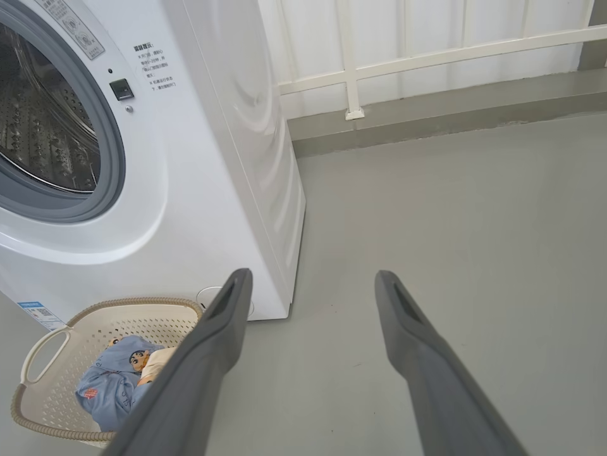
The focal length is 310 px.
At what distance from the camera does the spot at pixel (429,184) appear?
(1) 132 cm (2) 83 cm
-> 2
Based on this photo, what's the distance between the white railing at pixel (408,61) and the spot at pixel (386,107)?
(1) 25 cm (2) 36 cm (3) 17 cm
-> 3
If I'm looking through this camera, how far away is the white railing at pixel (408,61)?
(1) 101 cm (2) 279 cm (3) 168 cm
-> 1
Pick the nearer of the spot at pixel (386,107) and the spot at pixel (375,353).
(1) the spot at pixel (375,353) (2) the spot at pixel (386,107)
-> 1
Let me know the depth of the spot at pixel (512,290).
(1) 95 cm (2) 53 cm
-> 2
